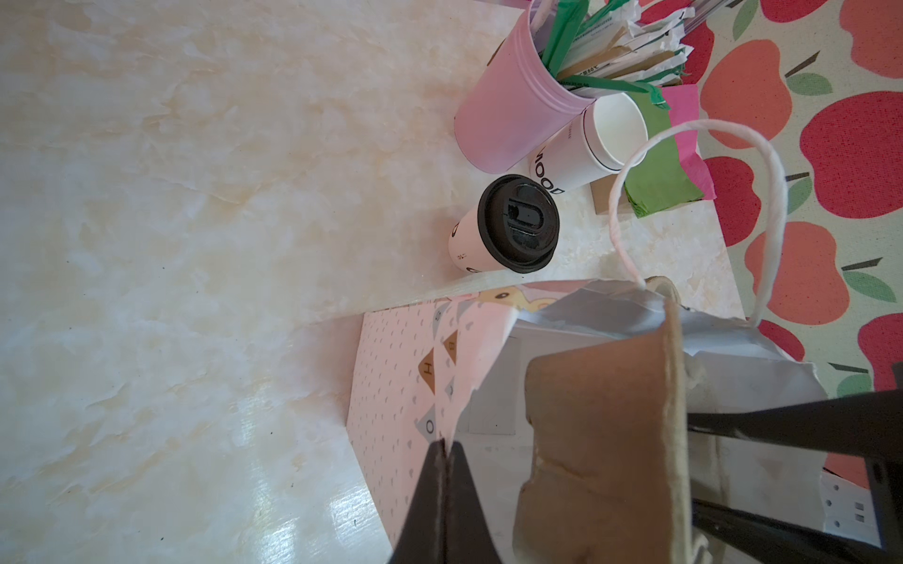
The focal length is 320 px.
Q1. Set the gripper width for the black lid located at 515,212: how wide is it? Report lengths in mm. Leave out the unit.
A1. 83

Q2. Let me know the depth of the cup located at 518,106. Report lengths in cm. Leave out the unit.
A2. 32.4

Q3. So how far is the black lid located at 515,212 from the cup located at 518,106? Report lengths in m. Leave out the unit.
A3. 0.112

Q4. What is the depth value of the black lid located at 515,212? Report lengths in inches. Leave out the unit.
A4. 11.5

